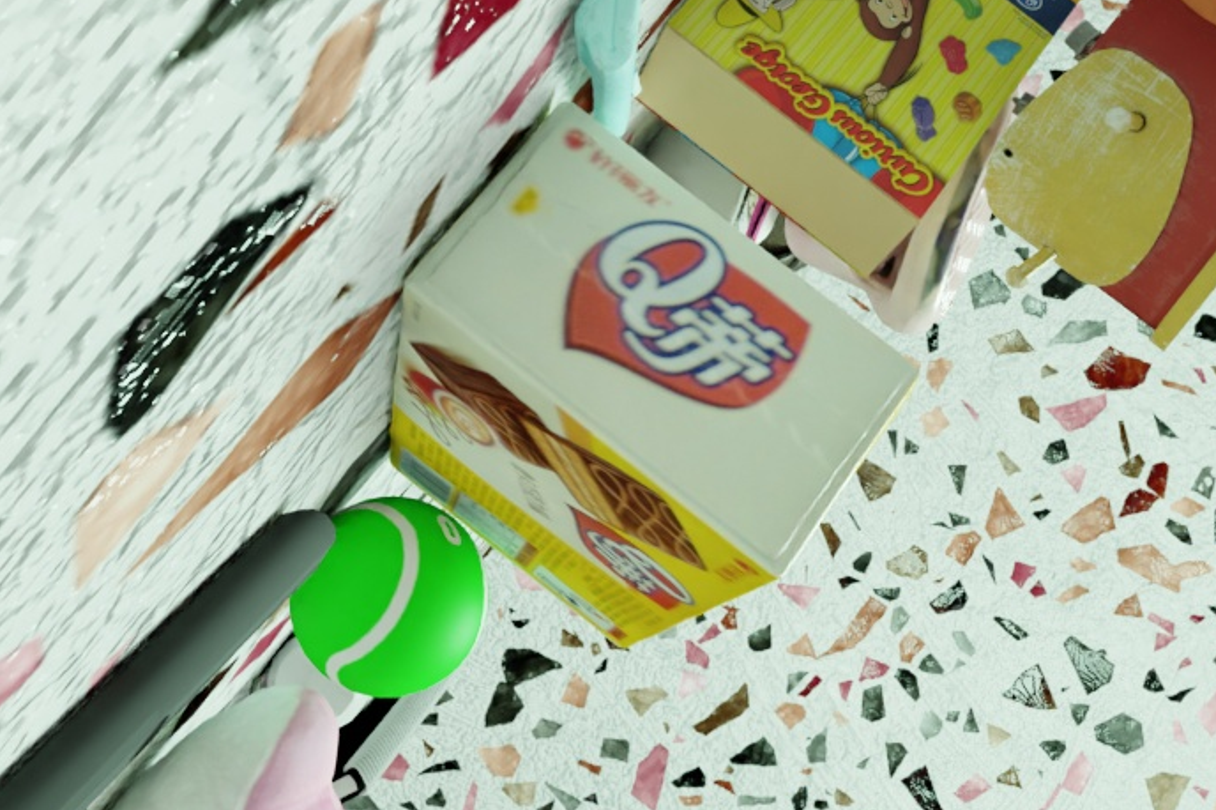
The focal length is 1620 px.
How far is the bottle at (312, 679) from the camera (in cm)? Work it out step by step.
Endpoints: (273, 656), (352, 720)
Actual size ~ 4.8 cm
Apparent size = sqrt((352 - 273)**2 + (720 - 656)**2) = 102 px
Distance from the camera = focal length * actual size / apparent size = 1620 * 4.8 / 102 = 76.2 cm
